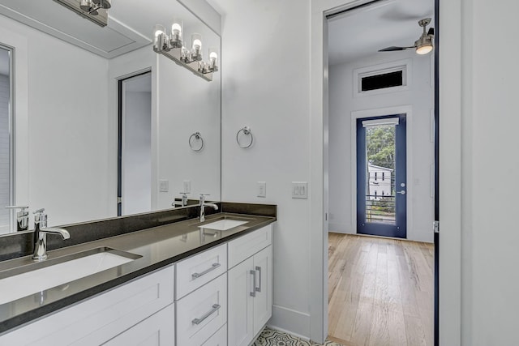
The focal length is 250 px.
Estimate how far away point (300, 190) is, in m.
1.862
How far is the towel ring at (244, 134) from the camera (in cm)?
209.4
